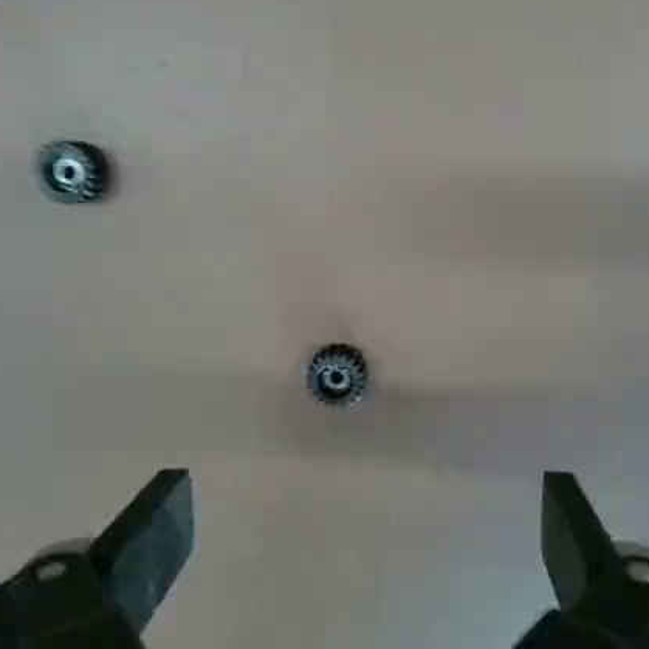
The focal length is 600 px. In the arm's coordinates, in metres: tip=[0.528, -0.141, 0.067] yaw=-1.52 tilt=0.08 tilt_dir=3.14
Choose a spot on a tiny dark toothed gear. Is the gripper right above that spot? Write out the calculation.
Tiny dark toothed gear: at (339, 370)
Going straight down, the gripper lands at: (384, 382)
Offset right in the picture ≈ -0.016 m
Offset up in the picture ≈ 0.008 m
Picture right, in the arm's axes = (cos(yaw), sin(yaw)) = (cos(-1.52), sin(-1.52)) = (0.051, -0.999)
Picture up, in the arm's axes = (-sin(yaw), cos(yaw)) = (0.999, 0.051)
Move = offset right * picture right + offset up * picture up = -0.016 * (0.051, -0.999) + 0.008 * (0.999, 0.051) = (0.007, 0.016) m
New position = tip + move = (0.528, -0.141) + (0.007, 0.016) = (0.535, -0.125) m
Length of the move = sqrt(0.007^2 + 0.016^2) = 0.017 m
Lined up (within 0.02 m)? 0.017 < 0.02, so yes
